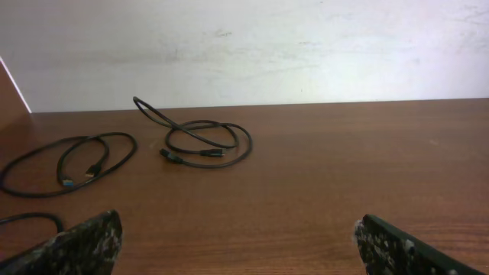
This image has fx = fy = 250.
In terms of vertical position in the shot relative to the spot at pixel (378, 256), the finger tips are further up.
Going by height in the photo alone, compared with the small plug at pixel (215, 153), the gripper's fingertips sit lower.
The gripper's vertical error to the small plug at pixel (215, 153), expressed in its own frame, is 15 cm down.
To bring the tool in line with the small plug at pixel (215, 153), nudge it left.
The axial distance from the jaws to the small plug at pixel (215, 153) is 31 cm.
